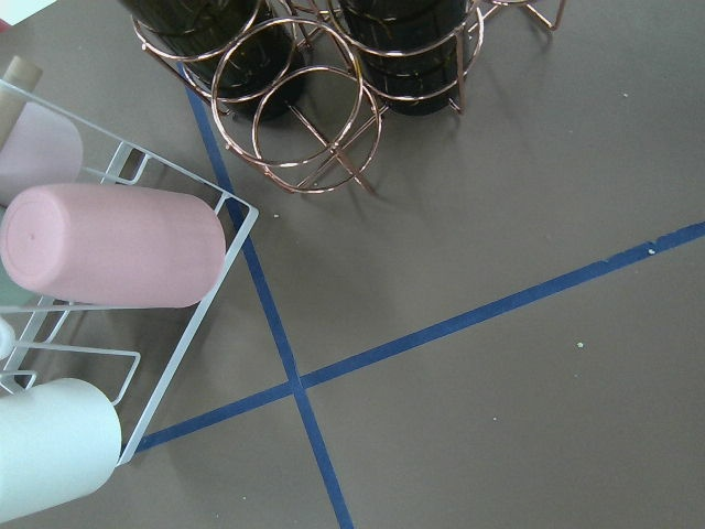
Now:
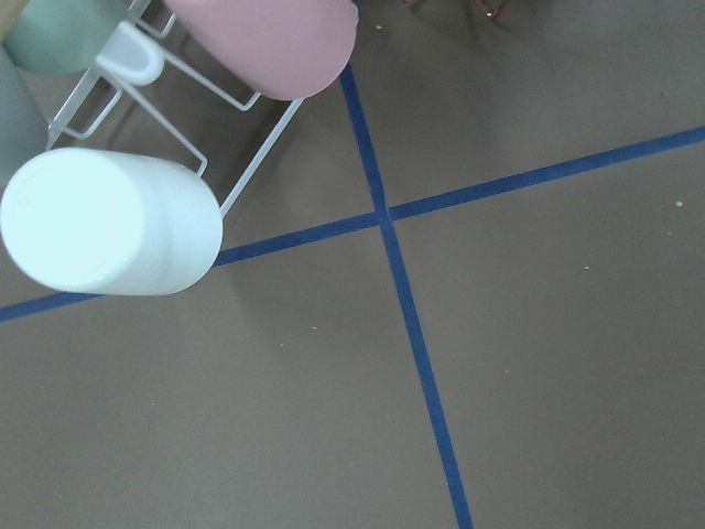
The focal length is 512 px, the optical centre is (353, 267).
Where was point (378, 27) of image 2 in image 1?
[275, 215]
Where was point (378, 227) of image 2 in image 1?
[292, 396]
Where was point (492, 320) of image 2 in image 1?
[409, 479]
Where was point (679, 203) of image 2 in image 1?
[579, 344]
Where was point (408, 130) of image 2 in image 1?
[309, 303]
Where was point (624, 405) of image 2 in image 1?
out of view
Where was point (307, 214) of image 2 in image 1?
[230, 389]
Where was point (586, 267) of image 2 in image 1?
[495, 418]
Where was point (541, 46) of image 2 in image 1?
[420, 211]
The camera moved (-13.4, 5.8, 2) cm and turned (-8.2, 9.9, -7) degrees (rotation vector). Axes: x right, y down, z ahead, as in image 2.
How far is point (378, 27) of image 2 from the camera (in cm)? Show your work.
Same point in image 1: (275, 215)
Lens distortion: small
With the camera's turn undone = (275, 215) rotated by (8.2, -9.9, 7) degrees = (190, 120)
Disparity in x = 190 − 378 = -188 px
Pixels from centre = 190 − 353 = -163 px
Depth = (focal length × move right − pixels from centre × move ahead) / disparity = (512 × (-13.4) − (-163) × 2) / (-188) = (-6860.8 − (-326)) / (-188) = -6534.8 / (-188) = 34.8 cm
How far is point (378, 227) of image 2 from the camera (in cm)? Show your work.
Same point in image 1: (292, 396)
Lens distortion: small
With the camera's turn undone = (292, 396) rotated by (8.2, -9.9, 7) degrees = (191, 310)
Disparity in x = 191 − 378 = -187 px
Pixels from centre = 191 − 353 = -162 px
Depth = (focal length × move right − pixels from centre × move ahead) / disparity = (512 × (-13.4) − (-162) × 2) / (-187) = (-6860.8 − (-324)) / (-187) = -6536.8 / (-187) = 35.0 cm
